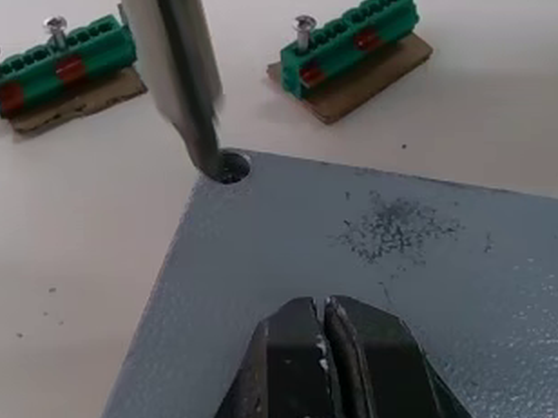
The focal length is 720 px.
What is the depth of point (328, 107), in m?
0.210
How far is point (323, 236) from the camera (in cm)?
11.4
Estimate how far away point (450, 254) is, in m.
0.111
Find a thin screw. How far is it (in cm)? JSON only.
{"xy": [307, 22], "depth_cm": 19.6}
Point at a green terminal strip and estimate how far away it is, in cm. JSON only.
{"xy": [383, 19], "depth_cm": 20.7}
